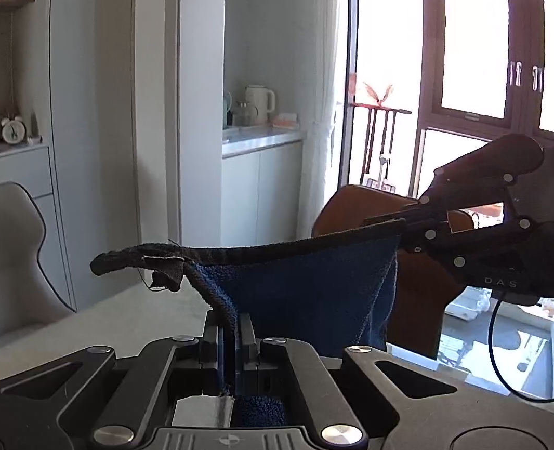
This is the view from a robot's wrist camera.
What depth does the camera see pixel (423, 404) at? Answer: 7 centimeters
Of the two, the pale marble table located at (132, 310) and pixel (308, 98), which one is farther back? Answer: Pixel (308, 98)
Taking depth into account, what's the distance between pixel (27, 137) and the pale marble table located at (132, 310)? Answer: 92 centimeters
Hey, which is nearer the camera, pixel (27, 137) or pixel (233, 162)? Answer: Pixel (27, 137)
